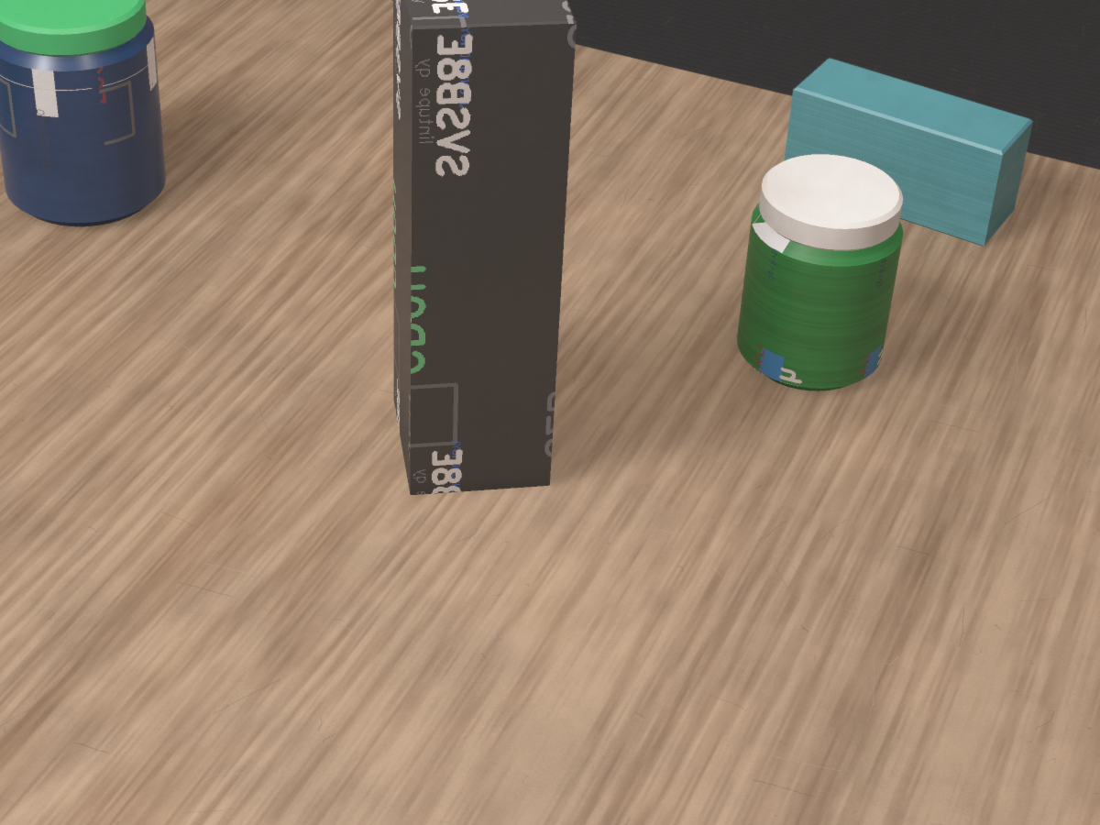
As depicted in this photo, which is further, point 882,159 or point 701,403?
point 882,159

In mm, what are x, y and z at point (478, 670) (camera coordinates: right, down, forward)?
(-28, 102, 809)

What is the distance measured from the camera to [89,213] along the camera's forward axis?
1.044 meters

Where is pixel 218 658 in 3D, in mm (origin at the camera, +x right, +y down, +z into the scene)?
(-131, 97, 808)

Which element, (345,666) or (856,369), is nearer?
(345,666)

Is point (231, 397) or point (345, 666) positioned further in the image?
point (231, 397)

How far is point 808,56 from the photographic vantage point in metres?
2.659

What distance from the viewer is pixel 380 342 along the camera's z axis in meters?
0.985

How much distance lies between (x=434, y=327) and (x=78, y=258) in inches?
10.73

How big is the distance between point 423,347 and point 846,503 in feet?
0.665

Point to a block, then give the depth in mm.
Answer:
[916,145], 1068 mm

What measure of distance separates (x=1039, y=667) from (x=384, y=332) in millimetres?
353

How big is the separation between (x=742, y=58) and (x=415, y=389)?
1868mm

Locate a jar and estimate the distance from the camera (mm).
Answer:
(820, 272), 922 mm

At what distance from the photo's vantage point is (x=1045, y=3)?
110.95 inches

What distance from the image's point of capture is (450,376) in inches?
33.76

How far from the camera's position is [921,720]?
79.8 centimetres

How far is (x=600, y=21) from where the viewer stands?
2712 mm

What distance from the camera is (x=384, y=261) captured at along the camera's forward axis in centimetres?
104.2
